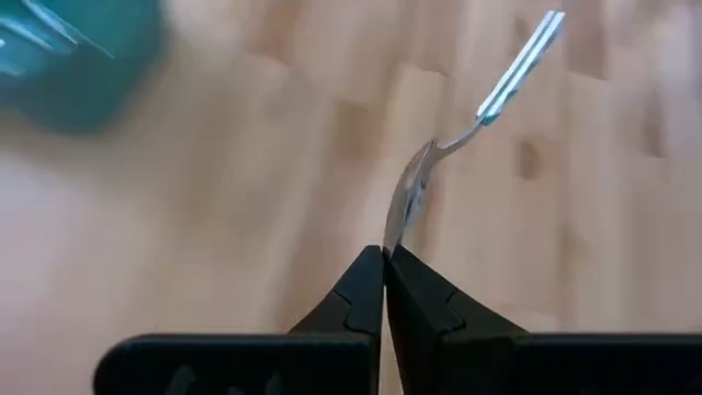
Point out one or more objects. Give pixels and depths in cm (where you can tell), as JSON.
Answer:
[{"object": "spoon", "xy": [483, 110]}, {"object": "teal bin", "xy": [77, 55], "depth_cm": 18.6}]

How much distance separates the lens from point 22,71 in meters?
0.225

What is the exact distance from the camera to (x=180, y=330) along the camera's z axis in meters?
0.193

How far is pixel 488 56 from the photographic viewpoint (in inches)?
11.48

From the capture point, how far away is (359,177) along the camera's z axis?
0.239 meters

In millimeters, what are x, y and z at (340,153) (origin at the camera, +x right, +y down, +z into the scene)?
(-9, -33, 244)

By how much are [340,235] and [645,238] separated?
0.716 ft

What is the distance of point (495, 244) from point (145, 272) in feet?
0.707

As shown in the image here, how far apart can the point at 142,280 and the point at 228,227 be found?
55 millimetres

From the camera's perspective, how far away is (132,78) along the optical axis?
23.4cm

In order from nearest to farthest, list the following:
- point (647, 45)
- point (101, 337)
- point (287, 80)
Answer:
point (101, 337), point (287, 80), point (647, 45)

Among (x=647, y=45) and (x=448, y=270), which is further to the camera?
(x=647, y=45)

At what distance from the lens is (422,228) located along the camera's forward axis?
23.2cm

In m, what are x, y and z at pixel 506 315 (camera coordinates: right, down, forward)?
(0.095, 0.071, 0.219)

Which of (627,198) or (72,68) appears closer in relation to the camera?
(72,68)

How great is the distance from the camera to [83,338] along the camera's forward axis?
0.186 m

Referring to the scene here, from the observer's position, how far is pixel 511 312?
0.221 metres

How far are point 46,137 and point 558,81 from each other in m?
0.375
